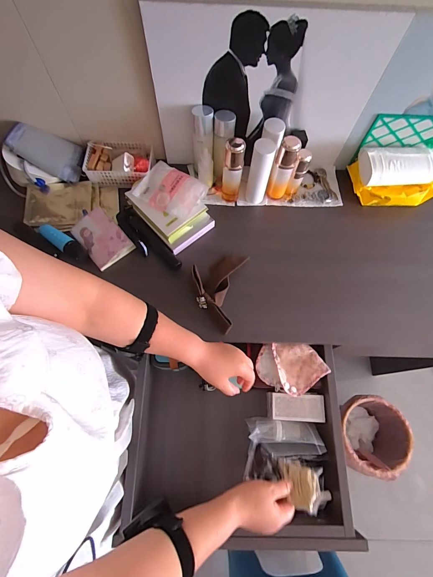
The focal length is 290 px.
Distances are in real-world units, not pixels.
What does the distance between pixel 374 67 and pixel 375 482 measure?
1.536 m

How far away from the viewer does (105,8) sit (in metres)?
0.479

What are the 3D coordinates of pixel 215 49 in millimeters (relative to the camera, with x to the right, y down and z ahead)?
(-3, -434, 528)

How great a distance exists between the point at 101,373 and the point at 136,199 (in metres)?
0.483

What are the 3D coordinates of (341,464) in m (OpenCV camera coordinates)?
(0.255, 0.359, 0.594)

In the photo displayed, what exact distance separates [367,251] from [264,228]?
249 millimetres

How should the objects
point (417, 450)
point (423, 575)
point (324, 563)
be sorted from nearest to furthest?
1. point (324, 563)
2. point (423, 575)
3. point (417, 450)

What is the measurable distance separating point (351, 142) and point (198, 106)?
38.1 cm

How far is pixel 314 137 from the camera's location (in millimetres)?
700

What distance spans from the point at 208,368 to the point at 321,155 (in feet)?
2.004

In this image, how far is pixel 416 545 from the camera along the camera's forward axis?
1171mm

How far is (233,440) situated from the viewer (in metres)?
0.661

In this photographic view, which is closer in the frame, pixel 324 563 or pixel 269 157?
pixel 269 157

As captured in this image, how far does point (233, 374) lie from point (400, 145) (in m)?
0.689

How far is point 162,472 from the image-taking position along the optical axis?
61.6 centimetres

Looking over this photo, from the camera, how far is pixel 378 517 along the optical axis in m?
1.237

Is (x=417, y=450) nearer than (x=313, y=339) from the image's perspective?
No

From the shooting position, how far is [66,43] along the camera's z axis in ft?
1.893

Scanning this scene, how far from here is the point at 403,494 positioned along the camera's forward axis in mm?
1250

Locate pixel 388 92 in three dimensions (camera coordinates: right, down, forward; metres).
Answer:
(0.351, -0.400, 0.594)

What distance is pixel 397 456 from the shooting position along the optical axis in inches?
39.93

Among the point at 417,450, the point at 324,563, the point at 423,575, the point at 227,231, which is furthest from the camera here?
the point at 417,450
